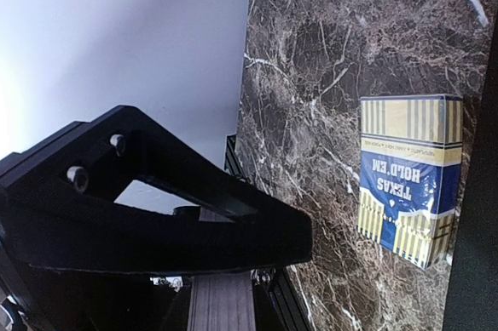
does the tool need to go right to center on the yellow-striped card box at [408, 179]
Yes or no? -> Yes
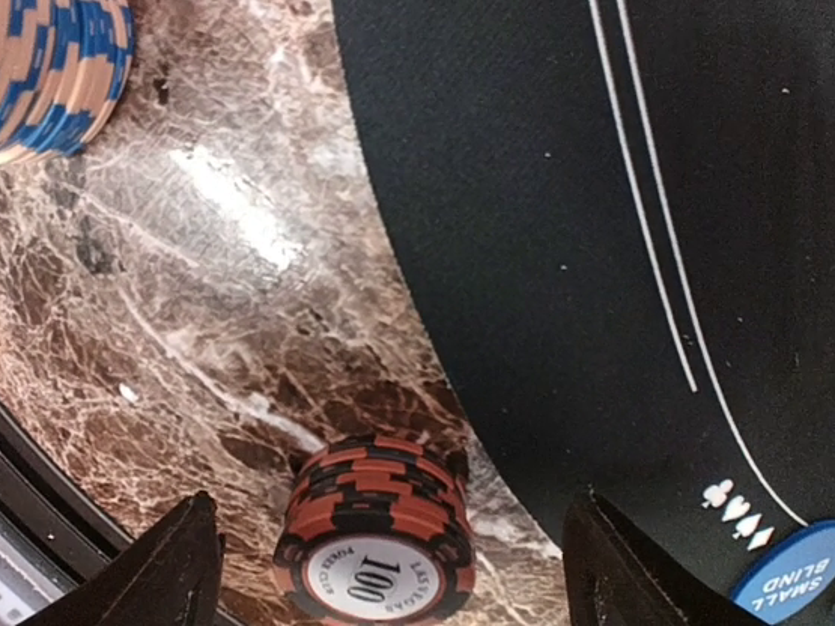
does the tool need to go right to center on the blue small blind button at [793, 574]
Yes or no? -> Yes
